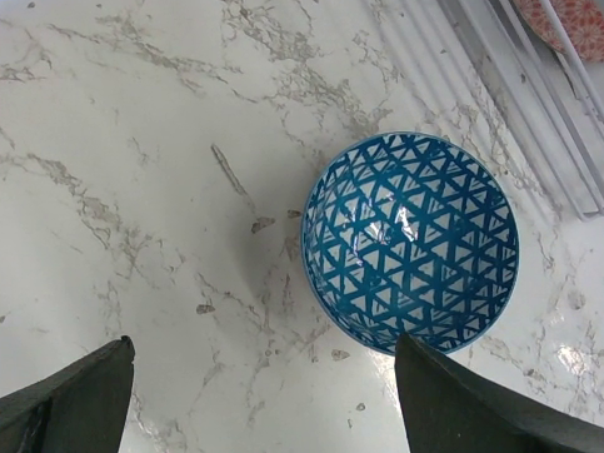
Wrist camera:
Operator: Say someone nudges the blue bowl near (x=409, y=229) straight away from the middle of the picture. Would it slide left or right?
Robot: right
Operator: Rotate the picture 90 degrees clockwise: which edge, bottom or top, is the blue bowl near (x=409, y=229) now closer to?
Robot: bottom
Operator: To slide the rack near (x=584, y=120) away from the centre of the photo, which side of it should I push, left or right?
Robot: left
